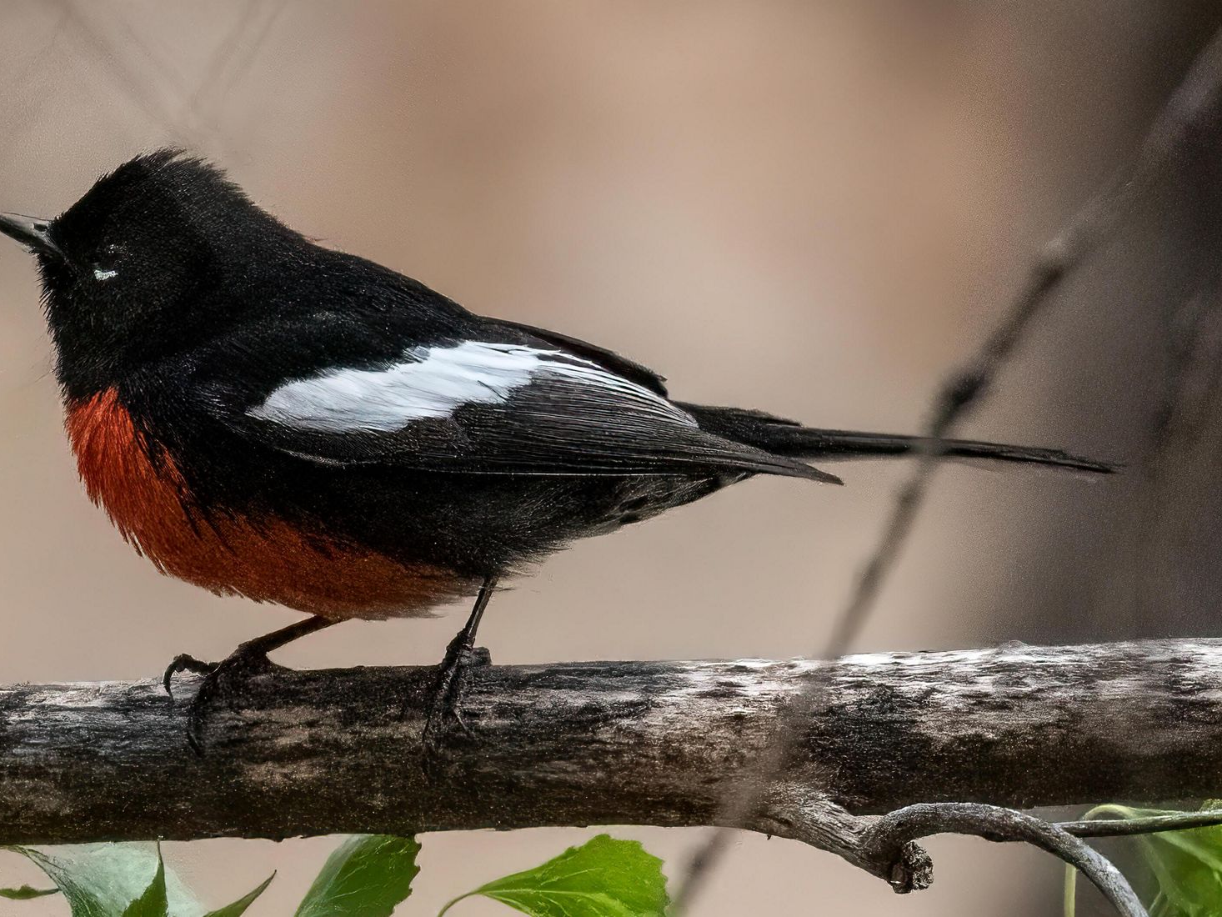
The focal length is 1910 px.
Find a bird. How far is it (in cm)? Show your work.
Position in the image: (362, 423)
Endpoints: (53, 340), (1104, 465)
Size in the image = sqrt((1104 - 53)^2 + (465 - 340)^2) = 1058 px
Real size: about 12.3 cm
Depth = focal length * real size / size in the image = 1910 * 12.3 / 1058 = 22.2 cm
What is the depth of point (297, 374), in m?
0.222
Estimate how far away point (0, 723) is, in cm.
20.9
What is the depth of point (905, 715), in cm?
20.2
